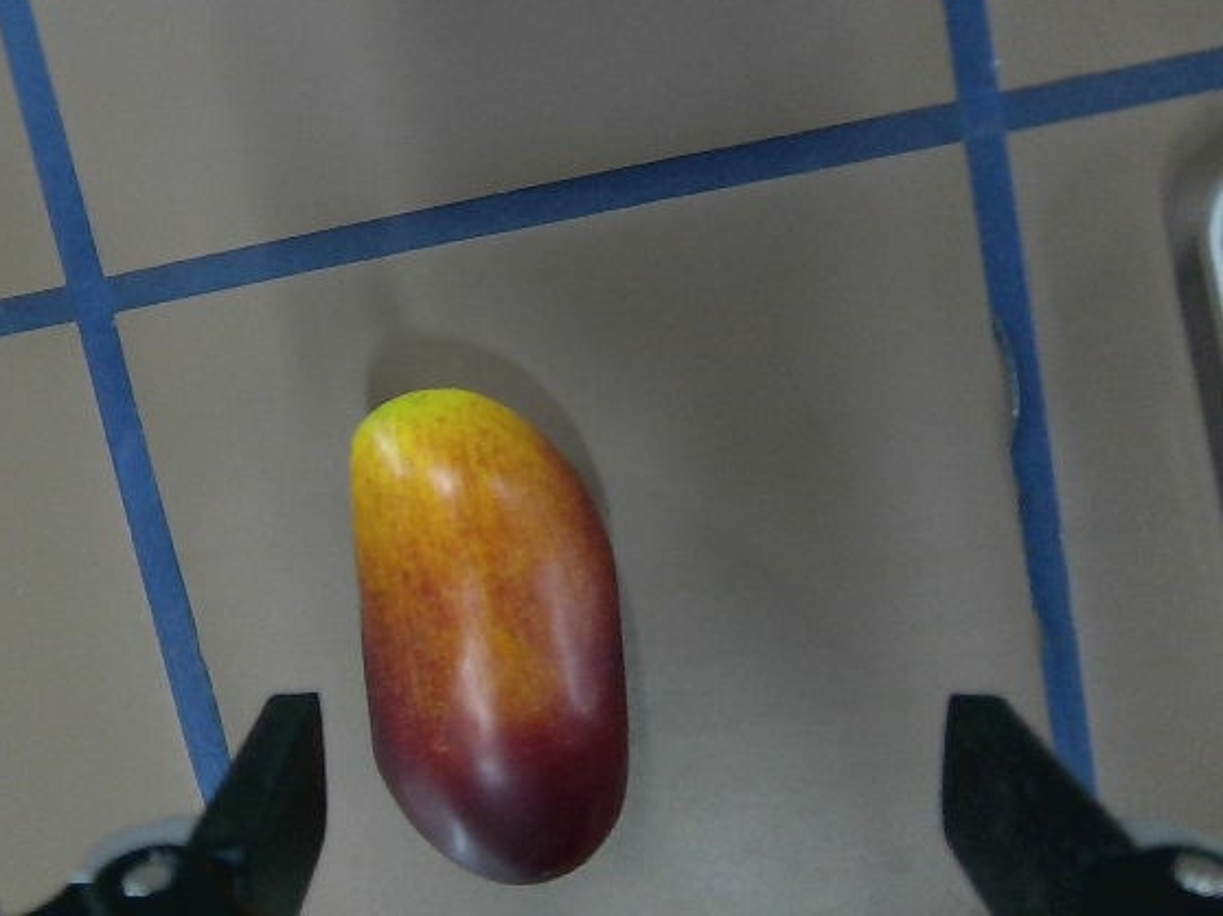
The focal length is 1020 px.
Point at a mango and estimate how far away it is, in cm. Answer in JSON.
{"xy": [485, 559], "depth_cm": 22.9}
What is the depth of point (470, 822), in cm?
23.3
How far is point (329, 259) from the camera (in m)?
0.264
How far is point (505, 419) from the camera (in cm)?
24.3
